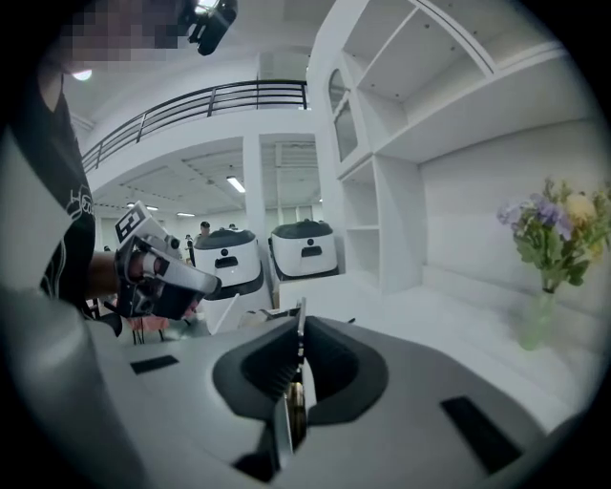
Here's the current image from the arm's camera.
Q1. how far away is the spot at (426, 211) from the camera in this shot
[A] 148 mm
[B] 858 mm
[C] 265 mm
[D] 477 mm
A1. [D] 477 mm

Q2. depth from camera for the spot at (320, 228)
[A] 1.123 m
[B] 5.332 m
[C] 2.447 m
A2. [A] 1.123 m

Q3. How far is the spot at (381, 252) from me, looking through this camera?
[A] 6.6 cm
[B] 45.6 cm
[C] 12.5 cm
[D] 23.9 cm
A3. [B] 45.6 cm

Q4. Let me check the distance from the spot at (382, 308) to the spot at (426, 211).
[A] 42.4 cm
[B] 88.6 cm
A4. [A] 42.4 cm

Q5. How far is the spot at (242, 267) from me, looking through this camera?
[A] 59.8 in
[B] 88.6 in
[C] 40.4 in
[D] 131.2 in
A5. [C] 40.4 in

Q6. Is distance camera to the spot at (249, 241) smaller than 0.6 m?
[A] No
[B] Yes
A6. [A] No

